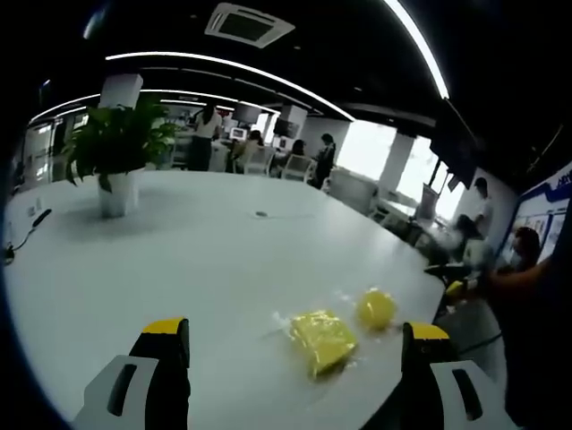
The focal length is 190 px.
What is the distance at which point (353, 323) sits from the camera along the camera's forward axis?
0.29 meters

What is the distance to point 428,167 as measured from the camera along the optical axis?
3.73 metres

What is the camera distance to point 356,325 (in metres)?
0.28

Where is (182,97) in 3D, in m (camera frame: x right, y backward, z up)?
(-3.648, -4.958, 4.203)

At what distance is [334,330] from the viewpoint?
0.22 m

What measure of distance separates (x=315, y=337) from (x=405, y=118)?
194.47 inches

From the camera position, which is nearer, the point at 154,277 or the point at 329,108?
the point at 154,277

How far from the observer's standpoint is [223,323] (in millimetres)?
231

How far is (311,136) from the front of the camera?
651.2cm

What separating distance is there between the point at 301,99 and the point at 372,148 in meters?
2.69

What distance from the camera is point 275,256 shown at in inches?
17.11

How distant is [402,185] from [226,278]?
515.5 centimetres

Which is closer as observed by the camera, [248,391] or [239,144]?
[248,391]

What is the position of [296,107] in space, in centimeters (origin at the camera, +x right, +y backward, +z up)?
(32.4, -590.7, 377.4)

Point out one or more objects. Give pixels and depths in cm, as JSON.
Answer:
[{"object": "squarish yellow block", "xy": [320, 334], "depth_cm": 21.2}]

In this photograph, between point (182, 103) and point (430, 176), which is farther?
point (182, 103)

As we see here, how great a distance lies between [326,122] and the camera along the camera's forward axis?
6.08 meters

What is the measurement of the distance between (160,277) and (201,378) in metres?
0.19
